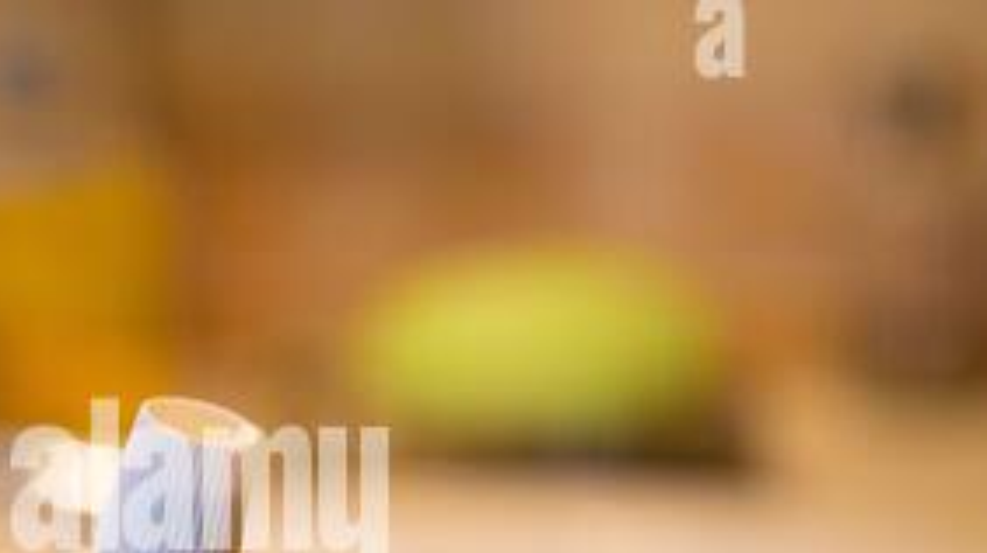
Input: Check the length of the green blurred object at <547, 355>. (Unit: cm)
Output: ~9.6 centimetres
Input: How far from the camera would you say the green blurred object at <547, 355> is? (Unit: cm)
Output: ~81.1 centimetres
